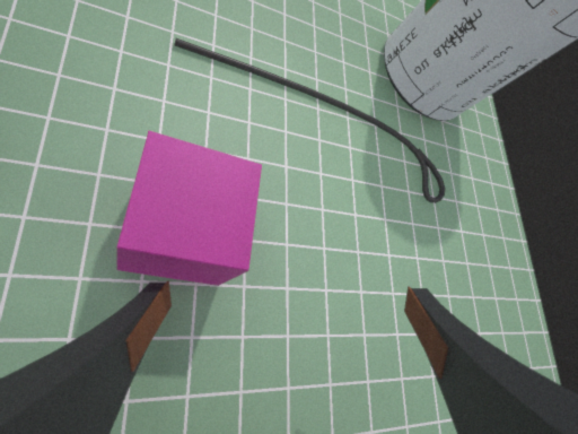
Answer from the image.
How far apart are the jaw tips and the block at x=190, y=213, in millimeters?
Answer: 42 mm
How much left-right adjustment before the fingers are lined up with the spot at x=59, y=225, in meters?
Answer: Left by 0.083 m
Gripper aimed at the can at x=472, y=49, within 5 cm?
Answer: No
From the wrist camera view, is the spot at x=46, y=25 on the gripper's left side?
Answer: Yes
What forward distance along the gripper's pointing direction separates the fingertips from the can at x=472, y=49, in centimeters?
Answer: 10.6 cm
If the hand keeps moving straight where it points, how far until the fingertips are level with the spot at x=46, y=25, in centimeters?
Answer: 6.2 cm
